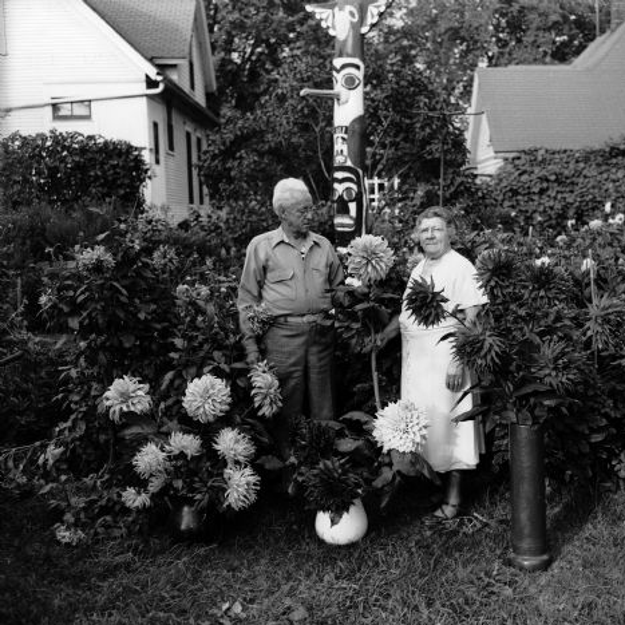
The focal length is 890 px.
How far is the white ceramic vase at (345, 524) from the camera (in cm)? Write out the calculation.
Edges: (315, 533), (367, 517)
Real size ≈ 26.6 cm
Size in pixels = √((367 - 315)² + (533 - 517)²) = 54 px
Distance = focal length · real size / size in pixels = 890 · 26.6 / 54 = 438.4 cm
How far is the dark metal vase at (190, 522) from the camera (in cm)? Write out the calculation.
Edges: (188, 503), (188, 539)
Real size ≈ 17.1 cm
Size in pixels = 539 - 503 = 36 px
Distance = focal length · real size / size in pixels = 890 · 17.1 / 36 = 422.8 cm
